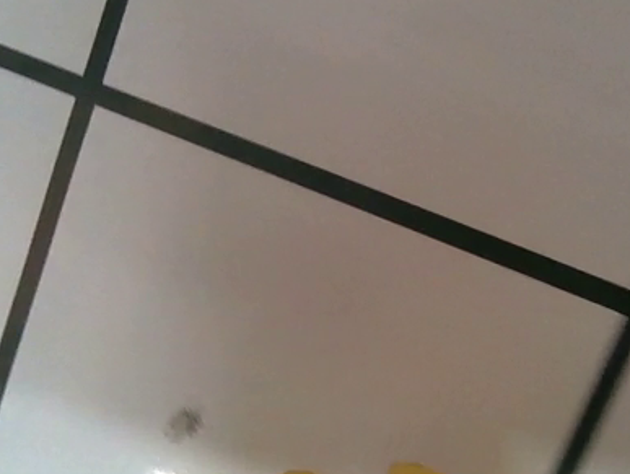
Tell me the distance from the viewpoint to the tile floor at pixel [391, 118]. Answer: 10.5 centimeters
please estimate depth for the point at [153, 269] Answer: 11.4 centimeters
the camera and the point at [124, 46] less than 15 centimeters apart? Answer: yes
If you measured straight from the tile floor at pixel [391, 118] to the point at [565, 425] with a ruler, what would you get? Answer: 5.7 centimeters
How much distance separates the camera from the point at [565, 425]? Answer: 10.1 centimeters
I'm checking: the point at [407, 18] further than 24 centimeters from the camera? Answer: no
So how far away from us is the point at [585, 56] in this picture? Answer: 9.8 centimeters
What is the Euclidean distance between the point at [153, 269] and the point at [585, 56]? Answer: 7.9 centimeters
